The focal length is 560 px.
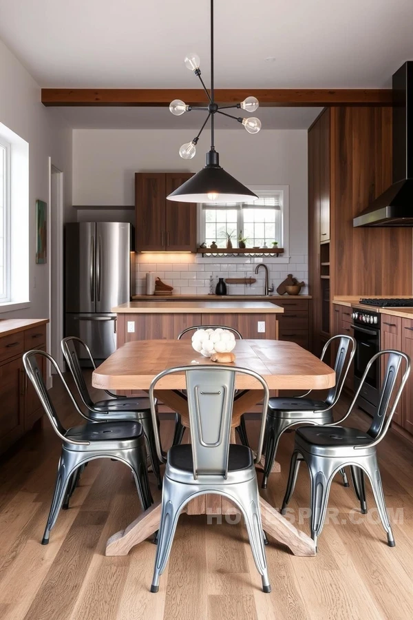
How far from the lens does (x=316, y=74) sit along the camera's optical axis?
16.5ft

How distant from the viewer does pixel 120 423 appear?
275 cm

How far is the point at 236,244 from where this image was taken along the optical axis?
750cm

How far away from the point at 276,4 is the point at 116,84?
6.52 ft

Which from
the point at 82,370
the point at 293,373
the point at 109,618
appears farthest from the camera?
the point at 82,370

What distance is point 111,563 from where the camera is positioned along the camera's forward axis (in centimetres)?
224

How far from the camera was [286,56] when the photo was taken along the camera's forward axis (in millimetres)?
4602

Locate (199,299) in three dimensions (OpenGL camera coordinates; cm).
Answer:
(-9, 13, -692)

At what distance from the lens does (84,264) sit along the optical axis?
678 centimetres

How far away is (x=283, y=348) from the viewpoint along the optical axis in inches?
125

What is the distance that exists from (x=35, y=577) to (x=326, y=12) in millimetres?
3827

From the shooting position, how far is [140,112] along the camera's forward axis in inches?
255

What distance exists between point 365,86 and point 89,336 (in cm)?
408

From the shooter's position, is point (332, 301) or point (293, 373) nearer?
point (293, 373)

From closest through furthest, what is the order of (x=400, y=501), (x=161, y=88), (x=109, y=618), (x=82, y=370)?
(x=109, y=618), (x=400, y=501), (x=161, y=88), (x=82, y=370)

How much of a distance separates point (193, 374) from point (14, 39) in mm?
3601

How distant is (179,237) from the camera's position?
7090 millimetres

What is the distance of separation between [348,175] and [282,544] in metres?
4.19

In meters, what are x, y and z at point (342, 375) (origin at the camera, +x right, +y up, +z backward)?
(0.73, -0.35, -3.03)

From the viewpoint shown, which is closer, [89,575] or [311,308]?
[89,575]

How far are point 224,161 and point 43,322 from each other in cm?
400

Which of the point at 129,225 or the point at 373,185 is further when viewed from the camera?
the point at 129,225

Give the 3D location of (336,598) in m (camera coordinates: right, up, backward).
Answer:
(0.46, -1.02, -1.99)
